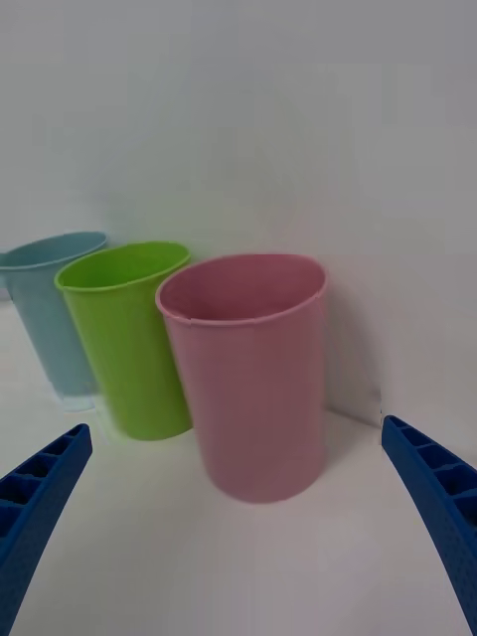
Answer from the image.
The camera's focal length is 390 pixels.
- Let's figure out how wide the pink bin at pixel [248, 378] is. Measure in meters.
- Close to 0.137 m.
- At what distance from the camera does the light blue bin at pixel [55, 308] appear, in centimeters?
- It's roughly 53.2 cm from the lens.
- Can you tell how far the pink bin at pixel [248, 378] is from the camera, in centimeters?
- Estimated at 33.0 cm.
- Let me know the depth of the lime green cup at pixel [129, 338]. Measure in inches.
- I'd say 17.1 in.
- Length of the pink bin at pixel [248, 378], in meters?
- Somewhere around 0.262 m.
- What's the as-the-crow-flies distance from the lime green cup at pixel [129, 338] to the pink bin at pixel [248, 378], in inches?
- Around 6.6 in.
